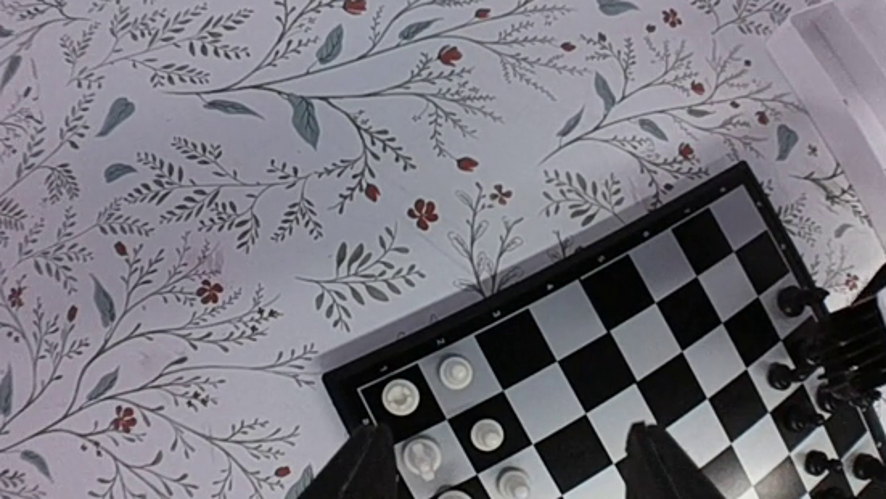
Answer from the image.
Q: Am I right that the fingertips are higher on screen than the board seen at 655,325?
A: no
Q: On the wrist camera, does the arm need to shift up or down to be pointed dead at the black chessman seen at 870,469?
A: down
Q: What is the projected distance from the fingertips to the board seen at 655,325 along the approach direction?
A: approximately 15.8cm
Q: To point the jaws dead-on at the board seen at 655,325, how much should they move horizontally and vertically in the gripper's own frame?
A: right: 7.8cm, down: 11.0cm
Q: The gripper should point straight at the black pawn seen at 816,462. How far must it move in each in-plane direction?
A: right: 18.4cm, down: 18.4cm
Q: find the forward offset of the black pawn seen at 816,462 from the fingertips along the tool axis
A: approximately 10.1cm
